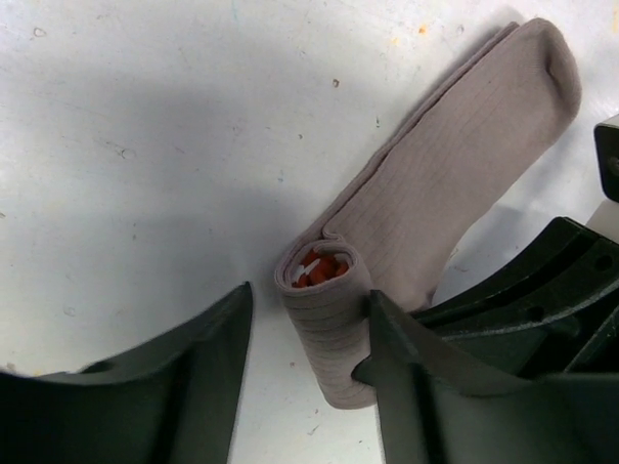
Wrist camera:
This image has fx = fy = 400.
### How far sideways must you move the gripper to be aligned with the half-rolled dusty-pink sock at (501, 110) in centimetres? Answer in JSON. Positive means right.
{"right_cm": 9.0}

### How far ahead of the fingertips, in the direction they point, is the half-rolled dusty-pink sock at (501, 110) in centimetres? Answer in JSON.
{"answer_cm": 9.4}

